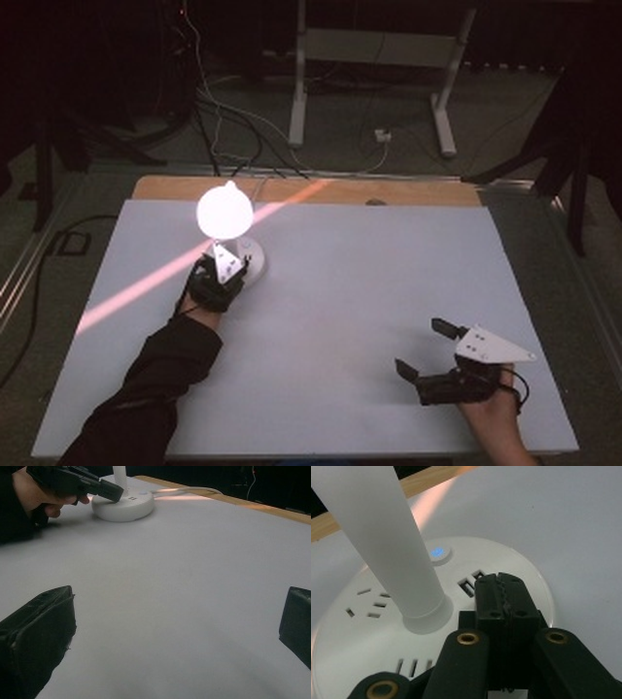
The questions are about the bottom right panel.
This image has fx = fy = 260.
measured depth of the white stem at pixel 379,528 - 8.1 centimetres
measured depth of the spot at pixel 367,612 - 13.4 centimetres
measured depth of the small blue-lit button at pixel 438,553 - 15.1 centimetres
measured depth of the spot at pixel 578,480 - 22.9 centimetres
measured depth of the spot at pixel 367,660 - 11.5 centimetres
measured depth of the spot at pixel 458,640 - 7.1 centimetres
